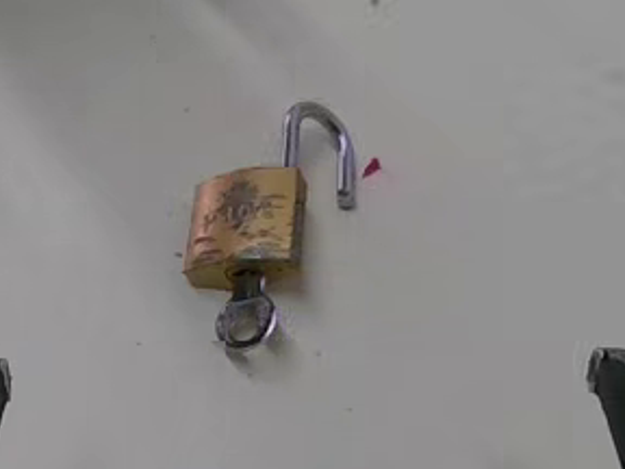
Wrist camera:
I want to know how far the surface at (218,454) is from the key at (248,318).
2.9 cm
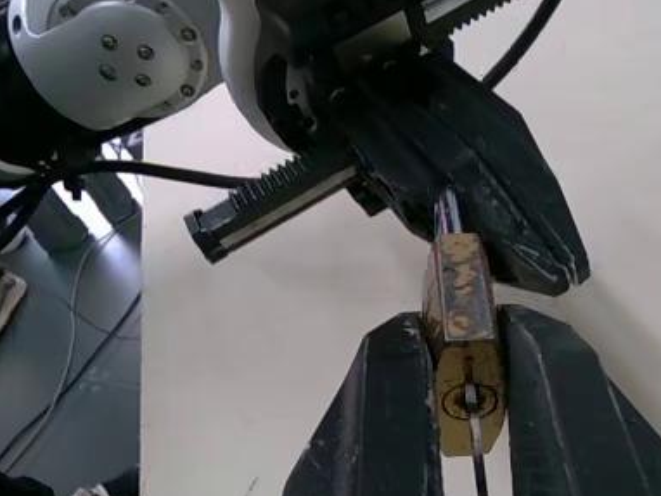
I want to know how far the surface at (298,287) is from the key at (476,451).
21.9 cm
